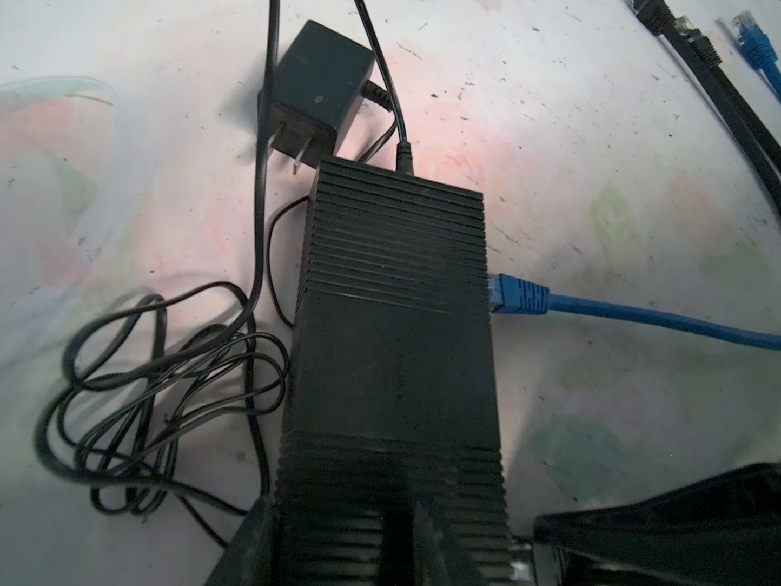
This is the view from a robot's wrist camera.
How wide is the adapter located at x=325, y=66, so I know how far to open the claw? Looks like 4cm.
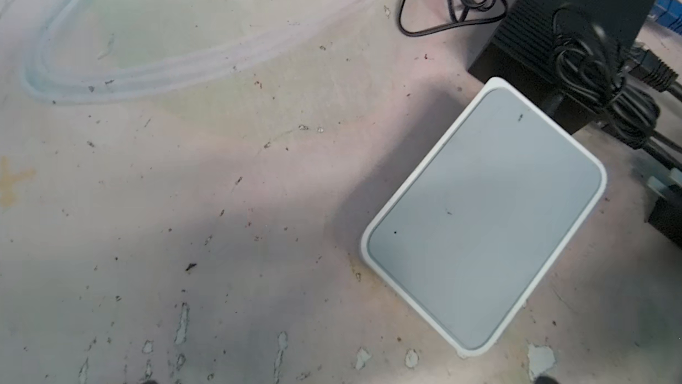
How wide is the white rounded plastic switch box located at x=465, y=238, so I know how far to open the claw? Looks like 7cm.
